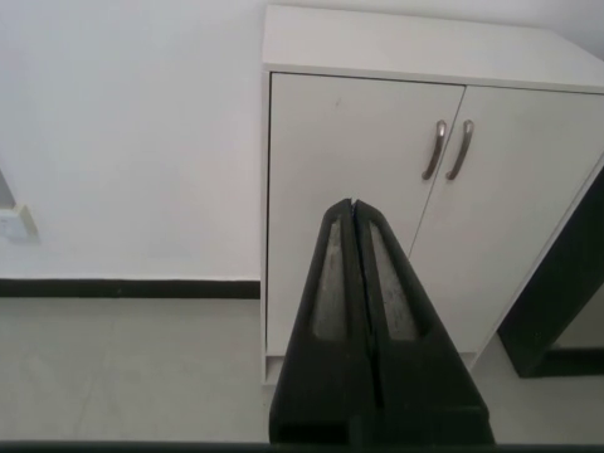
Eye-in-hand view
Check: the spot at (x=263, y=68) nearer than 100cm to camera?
Yes

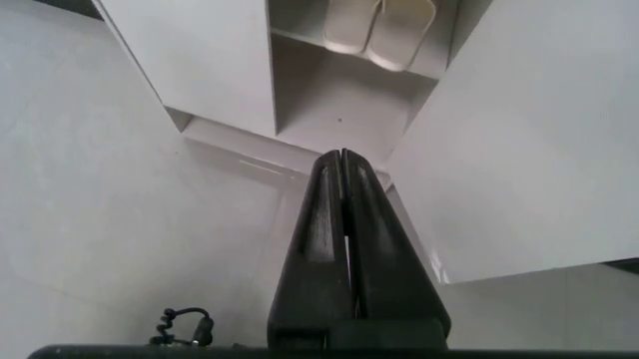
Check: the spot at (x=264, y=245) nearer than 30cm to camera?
No

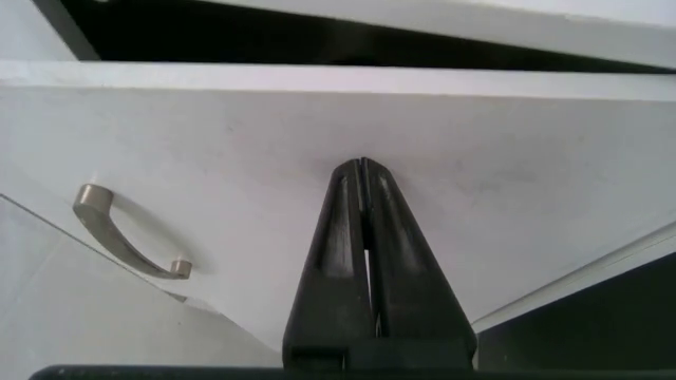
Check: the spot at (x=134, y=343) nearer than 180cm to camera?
Yes

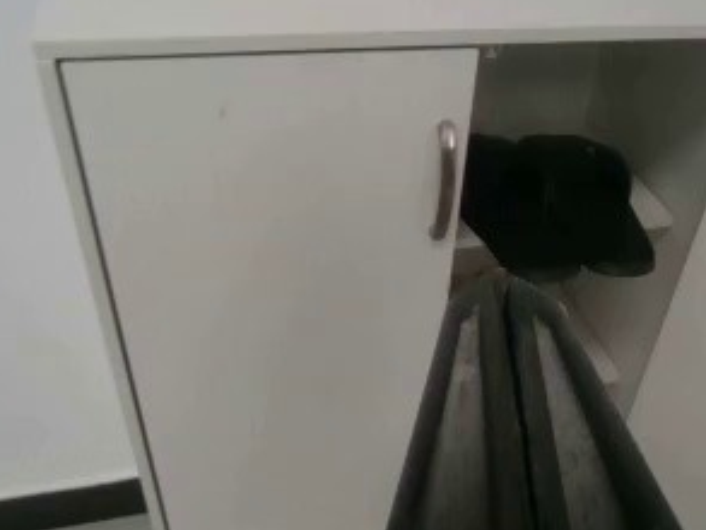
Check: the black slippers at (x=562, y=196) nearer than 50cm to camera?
No

